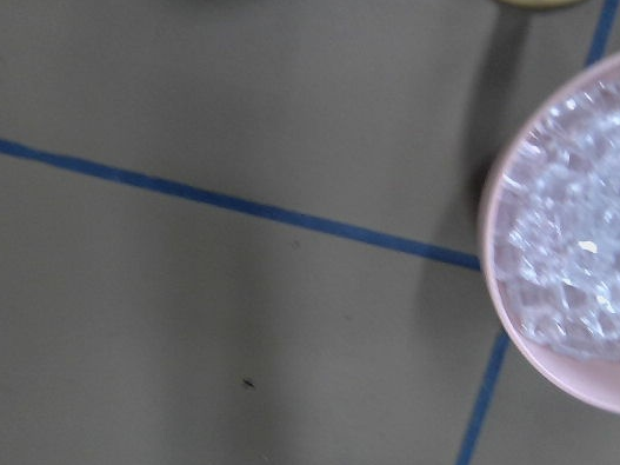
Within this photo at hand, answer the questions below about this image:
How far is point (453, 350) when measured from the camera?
0.40 meters

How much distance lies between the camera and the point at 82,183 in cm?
37.9

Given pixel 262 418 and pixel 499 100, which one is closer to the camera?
pixel 499 100

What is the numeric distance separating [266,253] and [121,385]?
0.14 m

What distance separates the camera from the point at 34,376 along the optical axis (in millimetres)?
396

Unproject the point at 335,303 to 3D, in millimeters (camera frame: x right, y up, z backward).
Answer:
(19, -51, -394)

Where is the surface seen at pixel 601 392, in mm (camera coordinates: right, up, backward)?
(184, -101, -343)

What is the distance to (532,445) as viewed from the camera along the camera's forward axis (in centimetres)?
41.0

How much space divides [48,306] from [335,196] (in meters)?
0.22

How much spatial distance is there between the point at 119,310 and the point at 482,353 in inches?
10.48

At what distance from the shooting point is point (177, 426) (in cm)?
40.3

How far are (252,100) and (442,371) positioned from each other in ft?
0.79

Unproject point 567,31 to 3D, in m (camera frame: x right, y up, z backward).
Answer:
(0.179, 0.140, -0.373)

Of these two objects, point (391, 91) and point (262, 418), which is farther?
point (262, 418)

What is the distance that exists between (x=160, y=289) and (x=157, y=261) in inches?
0.78

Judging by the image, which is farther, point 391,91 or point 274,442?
point 274,442

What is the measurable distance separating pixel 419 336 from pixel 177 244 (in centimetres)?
18.7

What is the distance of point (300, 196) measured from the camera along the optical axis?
1.260 ft

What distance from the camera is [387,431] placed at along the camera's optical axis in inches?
16.01

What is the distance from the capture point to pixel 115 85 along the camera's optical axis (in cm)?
37.2

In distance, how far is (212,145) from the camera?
37.8 cm
